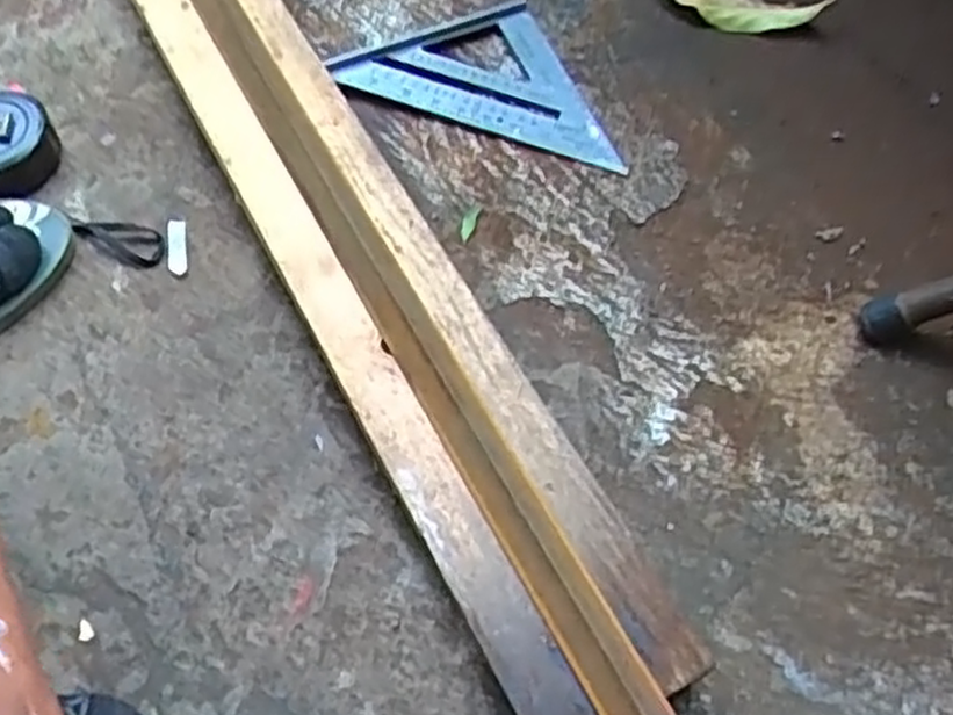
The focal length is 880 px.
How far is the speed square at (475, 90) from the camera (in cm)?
69.1
